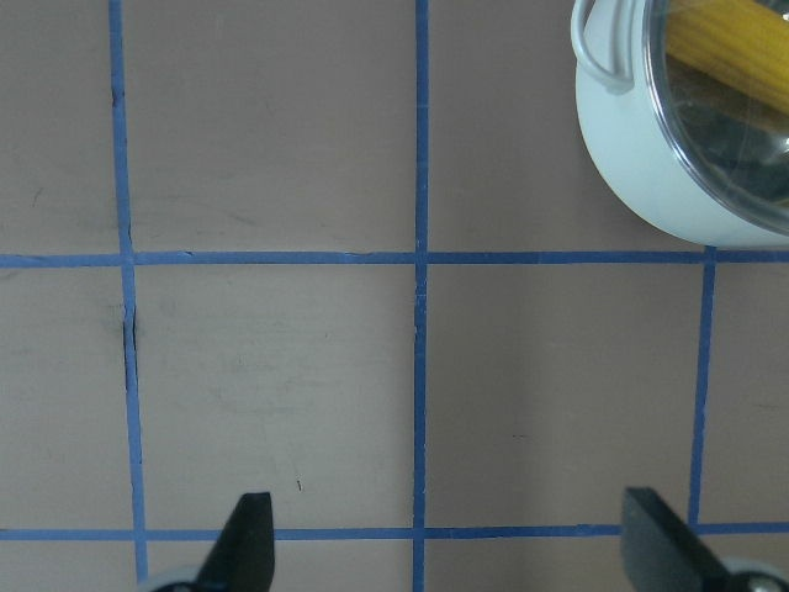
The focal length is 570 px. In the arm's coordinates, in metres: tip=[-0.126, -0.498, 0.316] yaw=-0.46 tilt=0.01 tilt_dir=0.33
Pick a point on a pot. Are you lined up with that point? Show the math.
Pot: at (686, 138)
Spot straight below the gripper: (409, 331)
Error right in the picture ≈ 0.159 m
Error up in the picture ≈ 0.131 m
Picture right, in the arm's axes = (cos(yaw), sin(yaw)) = (cos(-0.46), sin(-0.46)) = (0.896, -0.444)
Picture up, in the arm's axes = (-sin(yaw), cos(yaw)) = (0.444, 0.896)
Move = error right * picture right + error up * picture up = 0.159 * (0.896, -0.444) + 0.131 * (0.444, 0.896) = (0.201, 0.047) m
Target = tip + move = (-0.126, -0.498) + (0.201, 0.047) = (0.075, -0.451) m
Distance to move = sqrt(0.201^2 + 0.047^2) = 0.206 m
Lined up (within 0.02 m)? 0.206 >= 0.02, so no
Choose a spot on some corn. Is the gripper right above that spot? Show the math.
Corn: at (730, 40)
Spot straight below the gripper: (409, 331)
Error right in the picture ≈ 0.208 m
Error up in the picture ≈ 0.201 m
Picture right, in the arm's axes = (cos(yaw), sin(yaw)) = (cos(-0.46), sin(-0.46)) = (0.896, -0.444)
Picture up, in the arm's axes = (-sin(yaw), cos(yaw)) = (0.444, 0.896)
Move = error right * picture right + error up * picture up = 0.208 * (0.896, -0.444) + 0.201 * (0.444, 0.896) = (0.276, 0.088) m
Target = tip + move = (-0.126, -0.498) + (0.276, 0.088) = (0.150, -0.410) m
Distance to move = sqrt(0.276^2 + 0.088^2) = 0.290 m
Lined up (within 0.02 m)? 0.290 >= 0.02, so no
